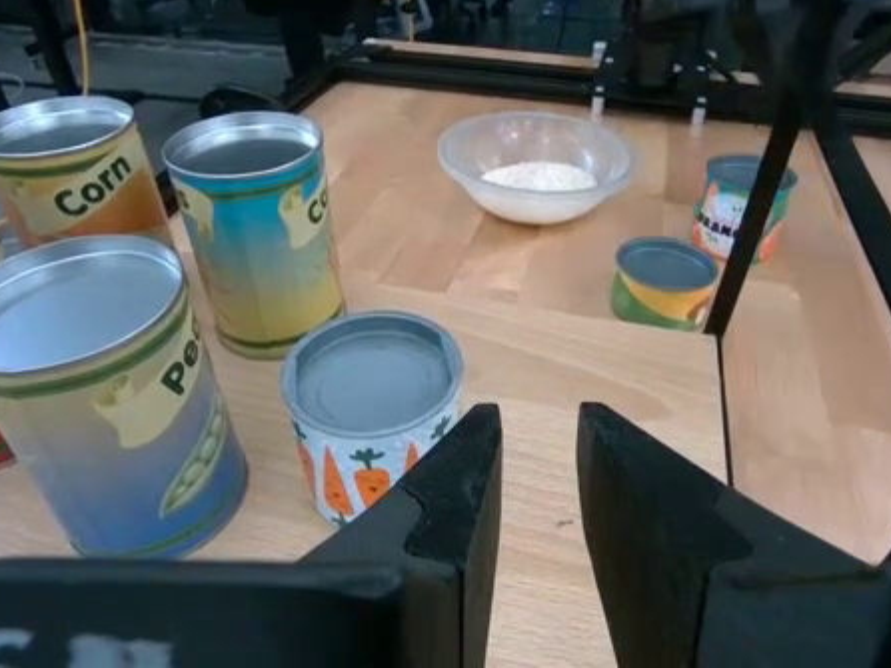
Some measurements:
> If something is placed just right of the blue-and-yellow can at <244, 157> in the picture, is it on the side of the blue-and-yellow can at <244, 157> that faces the silver-topped can at <66, 337>?
no
> When painting this scene from back to front, would the silver-topped can at <66, 337> be painted after the blue-and-yellow can at <244, 157>?
yes
> Picture this frame reflected across its horizontal center line. On which side of the blue-and-yellow can at <244, 157>, left or right, does the silver-topped can at <66, 337> land?
left
